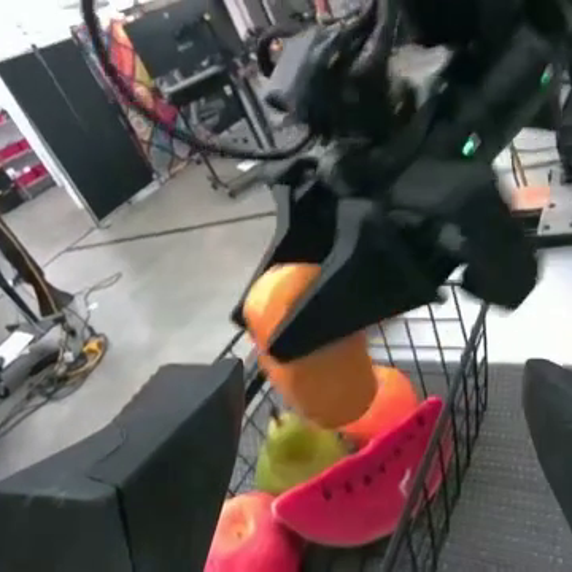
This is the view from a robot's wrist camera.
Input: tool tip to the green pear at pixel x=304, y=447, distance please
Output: 0.299 m
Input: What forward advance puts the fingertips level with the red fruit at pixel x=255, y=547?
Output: 0.165 m
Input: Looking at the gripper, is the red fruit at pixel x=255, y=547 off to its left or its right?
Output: left
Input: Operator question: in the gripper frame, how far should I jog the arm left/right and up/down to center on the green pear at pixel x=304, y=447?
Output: 0.037 m left and 0.189 m down
